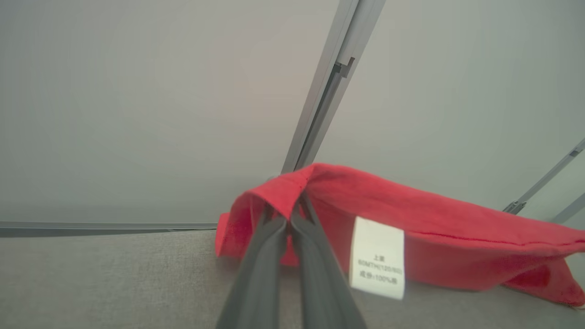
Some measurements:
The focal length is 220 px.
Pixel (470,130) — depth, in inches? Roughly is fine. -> roughly 22 in
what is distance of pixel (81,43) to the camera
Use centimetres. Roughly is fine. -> roughly 26 cm
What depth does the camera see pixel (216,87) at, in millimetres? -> roughly 340 mm
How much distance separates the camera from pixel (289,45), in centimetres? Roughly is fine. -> roughly 34 cm
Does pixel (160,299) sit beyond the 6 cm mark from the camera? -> yes
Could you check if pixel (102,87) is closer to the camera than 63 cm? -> yes
